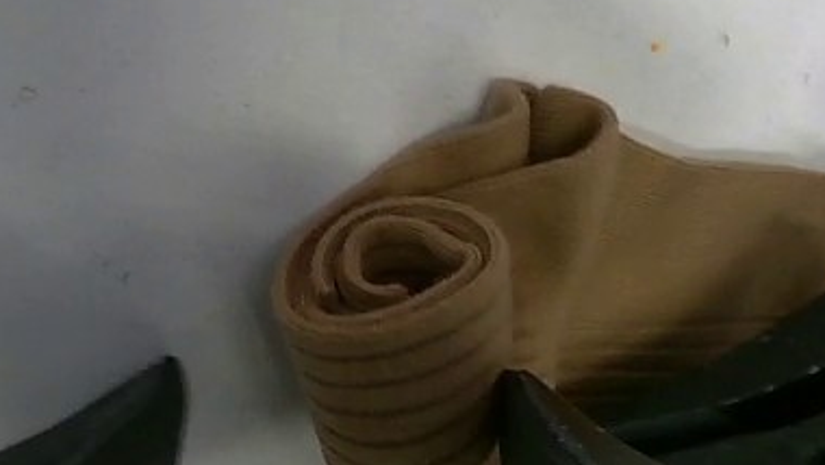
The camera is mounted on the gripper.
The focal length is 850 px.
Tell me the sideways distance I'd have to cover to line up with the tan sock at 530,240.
I'd say 3.7 centimetres to the right.

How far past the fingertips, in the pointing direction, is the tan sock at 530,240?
3.2 centimetres or so.

